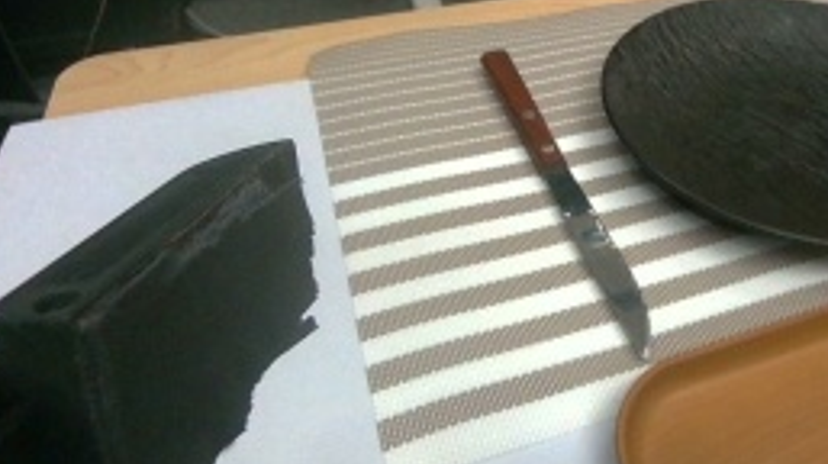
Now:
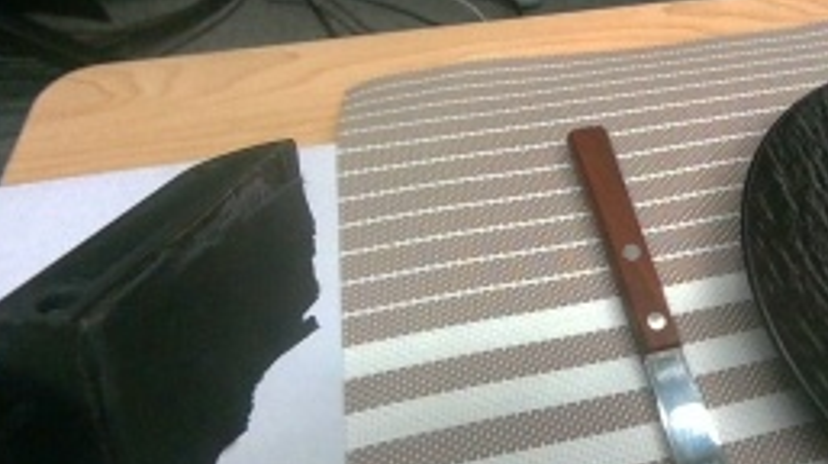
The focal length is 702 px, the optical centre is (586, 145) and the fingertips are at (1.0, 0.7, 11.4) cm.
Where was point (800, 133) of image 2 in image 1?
[642, 39]
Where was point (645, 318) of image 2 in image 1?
[540, 148]
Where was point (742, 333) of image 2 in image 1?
[611, 158]
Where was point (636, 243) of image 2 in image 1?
[532, 109]
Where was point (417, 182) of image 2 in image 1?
[372, 95]
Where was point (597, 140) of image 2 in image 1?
[501, 58]
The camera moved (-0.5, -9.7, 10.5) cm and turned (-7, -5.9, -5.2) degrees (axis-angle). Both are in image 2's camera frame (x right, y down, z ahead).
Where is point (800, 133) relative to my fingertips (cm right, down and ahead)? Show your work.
Match in image 1: (642, 39)
Lens distortion: small
Corrected for the turn = (642, 39) rotated by (7, 5.9, 5.2) degrees = (732, -44)
Parallax in y = -44 − 133 = -177 px
Pixels from centre = -44 − 145 = -189 px
Depth = (focal length × move down − pixels from centre × move ahead) / parallax = (702 × (-9.7) − (-189) × 10.5) / (-177) = (-6809.4 − (-1984.5)) / (-177) = -4824.9 / (-177) = 27.3 cm
Right of the camera = (x − centre x) × depth / focal length = (800 − 586) × 27.3 / 702 = 8.3 cm
Down from the camera = (y − centre y) × depth / focal length = (133 − 145) × 27.3 / 702 = -0.5 cm
From the fingertips = (right, down, depth) − fingertips = (8.3, -0.5, 27.3) − (1.0, 0.7, 11.4) = (7.3, -1.2, 15.9) cm
Is that point where the fingertips would close? no
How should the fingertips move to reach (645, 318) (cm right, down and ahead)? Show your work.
Match in image 1: (540, 148)
Lens distortion: small
Corrected for the turn = (540, 148) rotated by (7, 5.9, 5.2) degrees = (616, 61)
Parallax in y = 61 − 318 = -257 px
Pixels from centre = 61 − 145 = -84 px
Depth = (focal length × move down − pixels from centre × move ahead) / parallax = (702 × (-9.7) − (-84) × 10.5) / (-257) = (-6809.4 − (-882)) / (-257) = -5927.4 / (-257) = 23.1 cm
Right of the camera = (x − centre x) × depth / focal length = (645 − 586) × 23.1 / 702 = 1.9 cm
Down from the camera = (y − centre y) × depth / focal length = (318 − 145) × 23.1 / 702 = 5.7 cm
From the fingertips = (right, down, depth) − fingertips = (1.9, 5.7, 23.1) − (1.0, 0.7, 11.4) = (0.9, 5.0, 11.7) cm
Is that point where the fingertips would close? no
